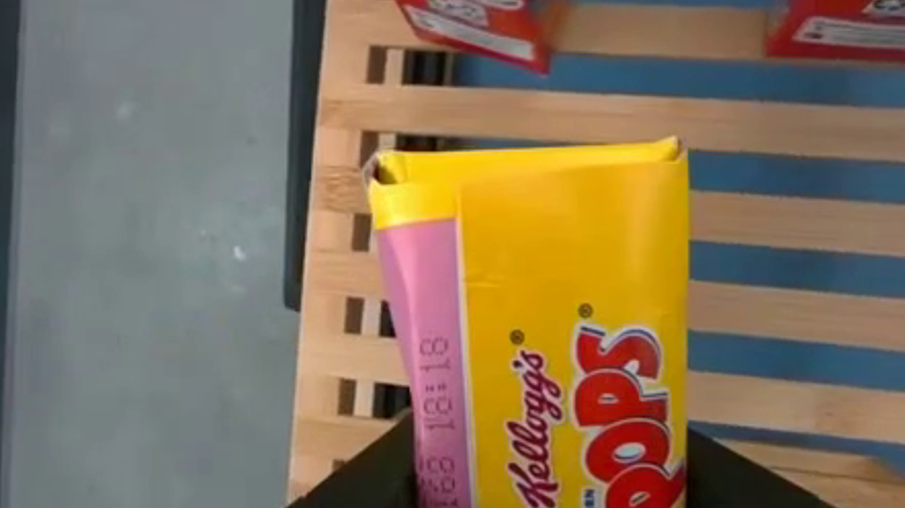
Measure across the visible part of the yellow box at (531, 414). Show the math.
Physical size ≈ 3.3 cm
Edge pixels: (414, 415), (684, 413)
Apparent size = √((684 − 414)² + (415 − 413)²) = 270 px
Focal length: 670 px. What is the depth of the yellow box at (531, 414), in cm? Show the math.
Distance from the camera = focal length × physical size / apparent size = 670 × 3.3 / 270 = 8.2 cm
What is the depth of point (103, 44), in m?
1.364
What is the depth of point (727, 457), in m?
0.087
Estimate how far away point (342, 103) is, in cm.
21.3
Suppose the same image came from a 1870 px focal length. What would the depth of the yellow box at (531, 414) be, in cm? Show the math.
Distance from the camera = focal length × physical size / apparent size = 1870 × 3.3 / 270 = 22.9 cm
